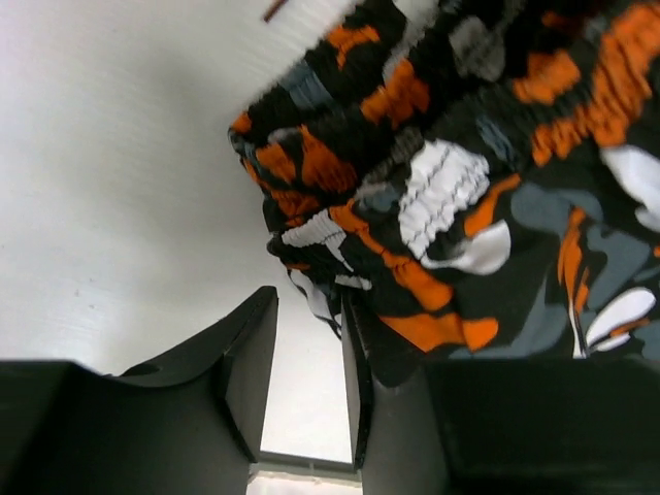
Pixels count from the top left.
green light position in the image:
Not found
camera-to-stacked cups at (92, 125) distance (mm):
Not found
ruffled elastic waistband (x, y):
(443, 185)
